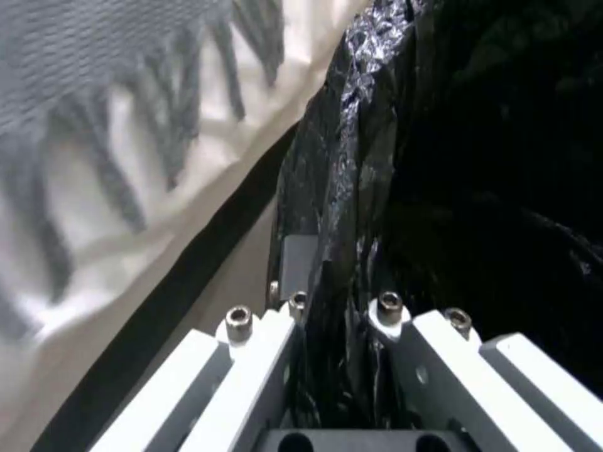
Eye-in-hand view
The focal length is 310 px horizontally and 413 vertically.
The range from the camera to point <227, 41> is 34.8 centimeters.
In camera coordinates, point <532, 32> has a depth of 13.9 centimeters.
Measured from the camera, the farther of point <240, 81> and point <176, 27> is point <240, 81>.
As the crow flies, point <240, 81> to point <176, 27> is 8.1 centimeters.
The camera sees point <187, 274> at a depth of 39.0 centimeters.
